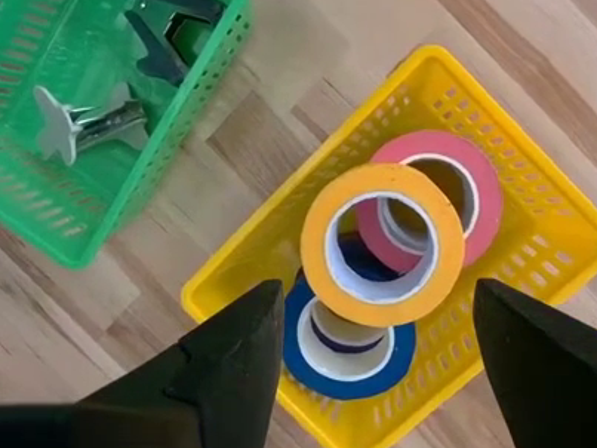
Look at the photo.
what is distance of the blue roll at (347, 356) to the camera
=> 8.9 in
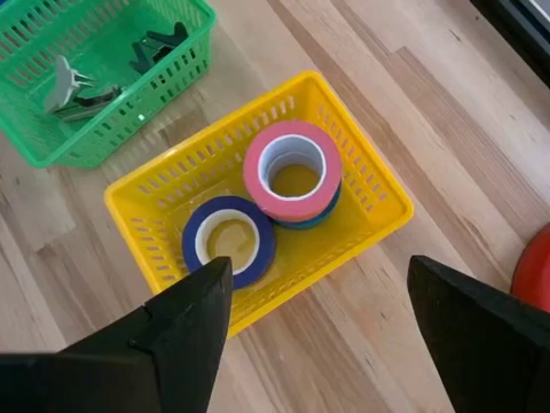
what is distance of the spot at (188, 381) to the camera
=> 2.9 in
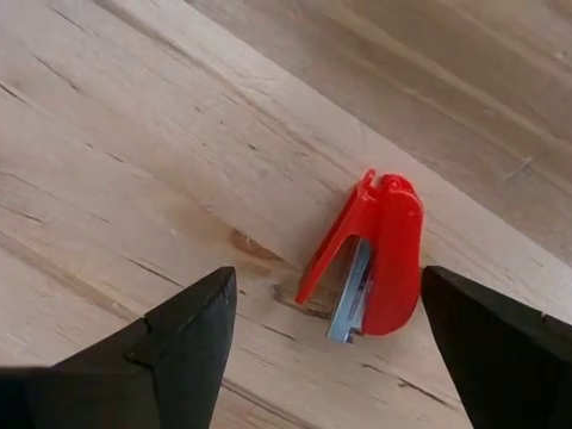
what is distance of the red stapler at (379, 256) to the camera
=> 4.2 in
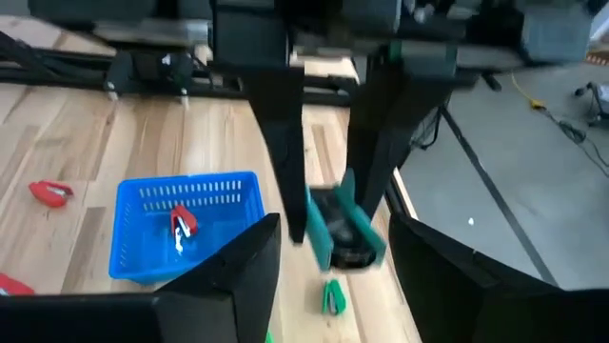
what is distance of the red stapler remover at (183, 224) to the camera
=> 14.5 in
